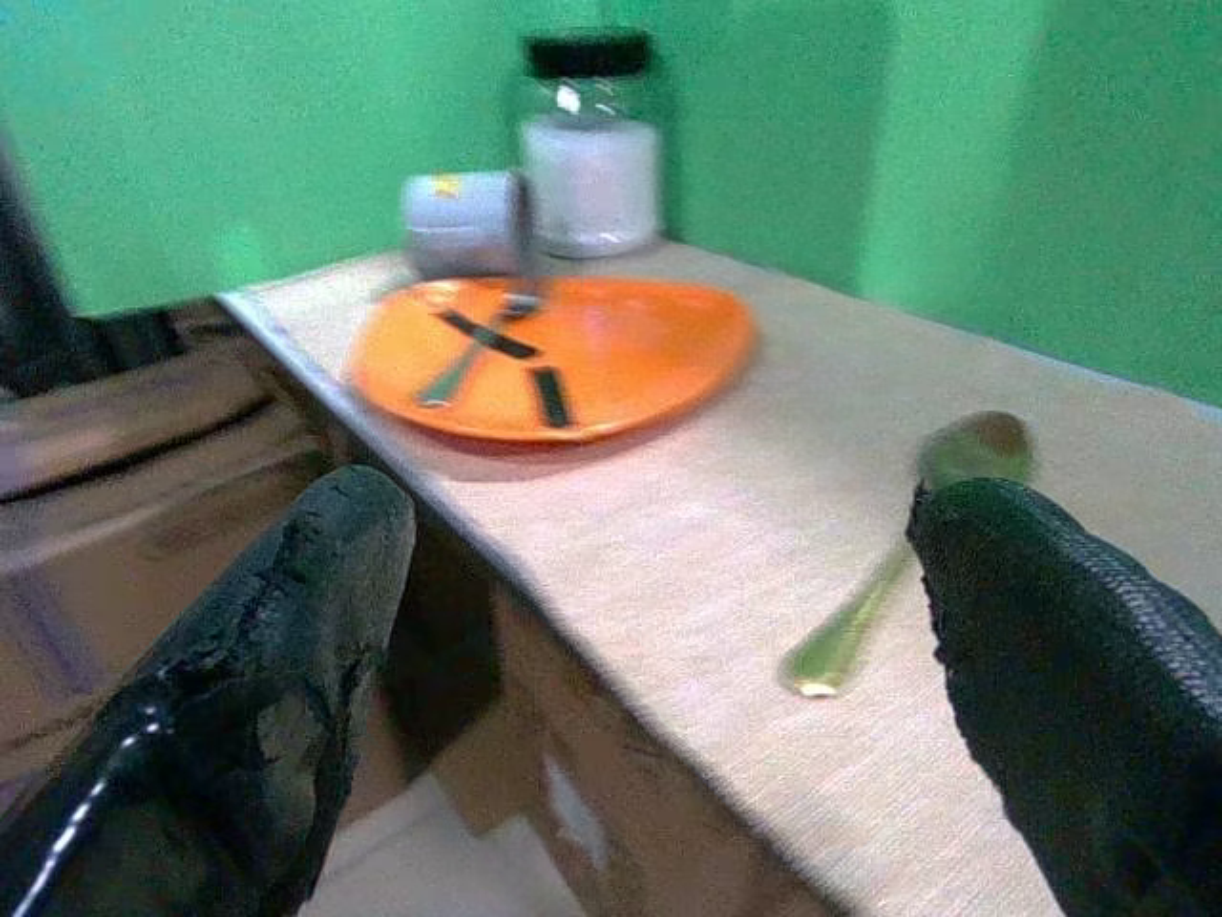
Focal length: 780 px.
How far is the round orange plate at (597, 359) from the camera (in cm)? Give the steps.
Actual span: about 20.9 cm
Endpoints: (352, 359), (745, 359)
Span in the image = 745 - 352 = 393 px
Distance = focal length * actual span / span in the image = 780 * 20.9 / 393 = 41.5 cm
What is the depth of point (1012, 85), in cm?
40.5
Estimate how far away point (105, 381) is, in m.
0.85
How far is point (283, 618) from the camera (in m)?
0.07
